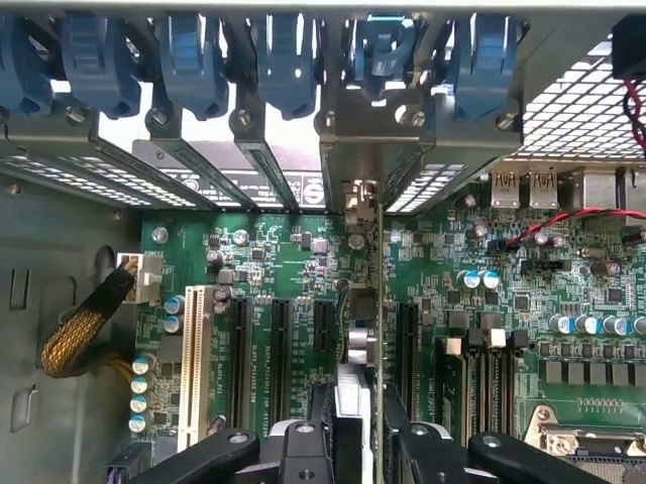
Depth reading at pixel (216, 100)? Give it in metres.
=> It's about 0.086 m away.
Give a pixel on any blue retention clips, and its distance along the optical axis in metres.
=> (294, 61), 0.079 m
